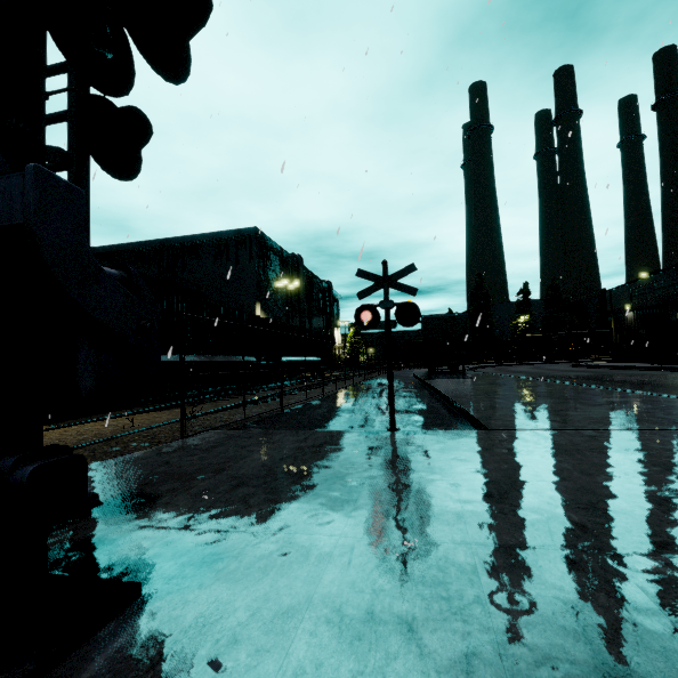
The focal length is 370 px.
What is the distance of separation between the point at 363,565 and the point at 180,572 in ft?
3.39

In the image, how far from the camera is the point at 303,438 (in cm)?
564

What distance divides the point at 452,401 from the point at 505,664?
919 centimetres

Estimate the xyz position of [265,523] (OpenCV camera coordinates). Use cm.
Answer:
(-54, 135, 266)

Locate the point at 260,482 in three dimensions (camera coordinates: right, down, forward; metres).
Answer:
(-0.77, 1.42, 3.61)

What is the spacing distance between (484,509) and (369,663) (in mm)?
1673

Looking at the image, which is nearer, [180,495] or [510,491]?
[510,491]

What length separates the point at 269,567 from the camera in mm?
2066

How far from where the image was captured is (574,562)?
1985 millimetres

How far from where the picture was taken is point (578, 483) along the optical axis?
3.20 meters

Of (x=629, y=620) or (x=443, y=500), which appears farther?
(x=443, y=500)

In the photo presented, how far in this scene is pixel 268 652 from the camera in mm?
1455

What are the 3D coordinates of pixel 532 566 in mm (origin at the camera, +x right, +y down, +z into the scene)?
(1051, 1239, 1961)

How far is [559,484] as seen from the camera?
3187mm

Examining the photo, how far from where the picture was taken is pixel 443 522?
100 inches

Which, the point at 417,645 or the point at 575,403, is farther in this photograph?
the point at 575,403

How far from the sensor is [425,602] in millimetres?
1713

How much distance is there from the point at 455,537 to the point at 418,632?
0.91m

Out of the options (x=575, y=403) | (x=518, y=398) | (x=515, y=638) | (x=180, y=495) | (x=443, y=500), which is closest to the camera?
(x=515, y=638)

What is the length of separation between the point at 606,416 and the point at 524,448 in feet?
10.4

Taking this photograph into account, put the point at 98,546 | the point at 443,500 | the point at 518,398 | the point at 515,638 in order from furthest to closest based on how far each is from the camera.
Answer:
the point at 518,398, the point at 443,500, the point at 98,546, the point at 515,638

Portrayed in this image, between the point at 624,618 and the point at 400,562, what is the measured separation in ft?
3.36

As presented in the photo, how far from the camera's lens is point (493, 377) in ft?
67.7
